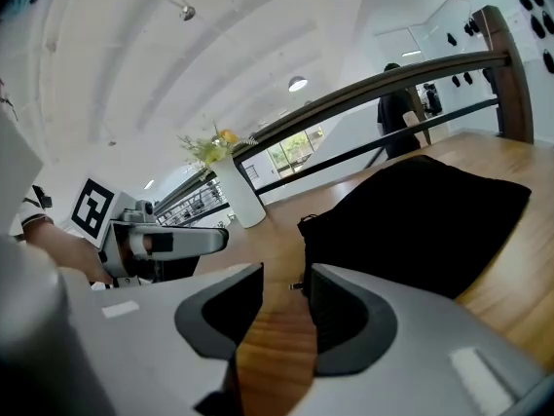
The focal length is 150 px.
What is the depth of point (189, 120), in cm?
342.1
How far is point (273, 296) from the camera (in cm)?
19.8
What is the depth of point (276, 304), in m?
0.182
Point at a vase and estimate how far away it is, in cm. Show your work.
Location: (237, 190)
Opposite edges: (226, 198), (249, 184)
Size in the image = √((249 - 226)² + (198 - 184)²) = 27 px
Actual size ≈ 8.7 cm
Distance from the camera = focal length × actual size / size in the image = 150 × 8.7 / 27 = 48.3 cm
